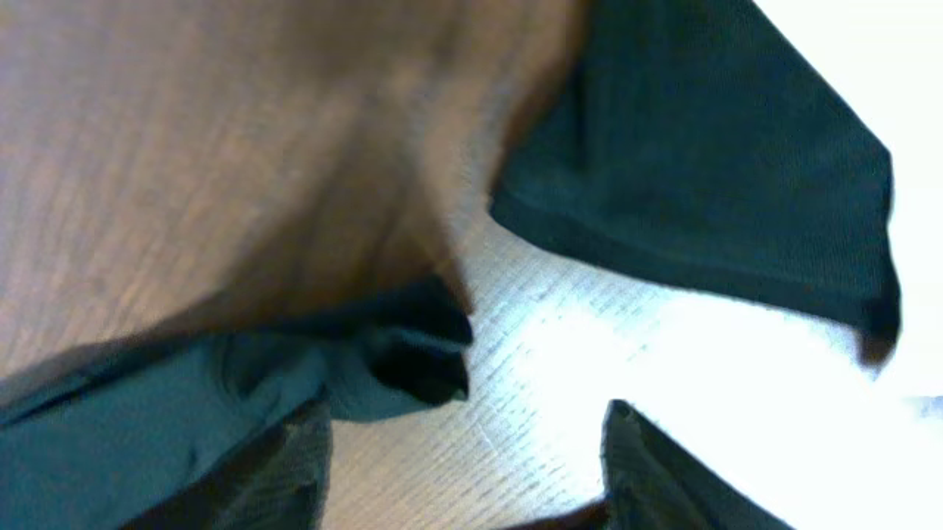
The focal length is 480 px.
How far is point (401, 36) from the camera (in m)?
0.145
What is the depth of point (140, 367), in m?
0.210
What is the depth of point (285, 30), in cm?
15.0
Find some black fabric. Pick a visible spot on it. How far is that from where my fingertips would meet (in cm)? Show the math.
Where the fingertips would meet: at (466, 438), depth ≈ 9.5 cm
Black fabric: at (696, 177), depth ≈ 13.5 cm
Ahead = object depth − fingertip depth = 13.5 − 9.5 = 4.0 cm
Right of the fingertips ≈ 6.5 cm
Down from the fingertips ≈ -5.9 cm
Total distance = √(ahead² + right² + down²) = √(4.0² + 6.5² + (-5.9)²) = 9.6 cm
